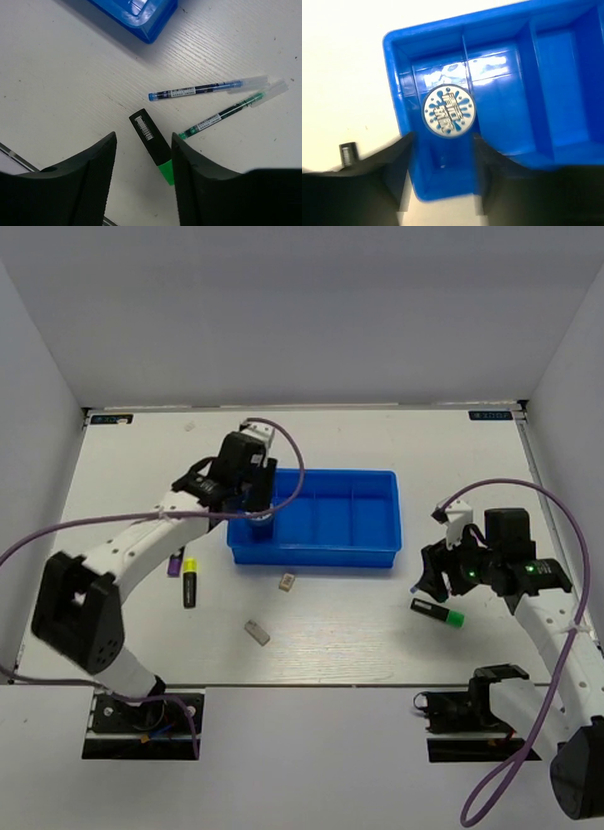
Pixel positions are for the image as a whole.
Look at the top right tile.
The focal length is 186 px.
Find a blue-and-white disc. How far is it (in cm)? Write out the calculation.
Position in the image: (449, 111)
Endpoints: (422, 110), (475, 110)
Apparent span = 475 - 422 = 53 px
True span ≈ 6.1 cm
Distance = focal length * true span / apparent span = 186 * 6.1 / 53 = 21.4 cm
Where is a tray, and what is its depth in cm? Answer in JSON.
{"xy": [566, 94], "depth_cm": 27.5}
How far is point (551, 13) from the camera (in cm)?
21.4
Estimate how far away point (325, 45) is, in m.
0.29
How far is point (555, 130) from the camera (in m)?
0.28
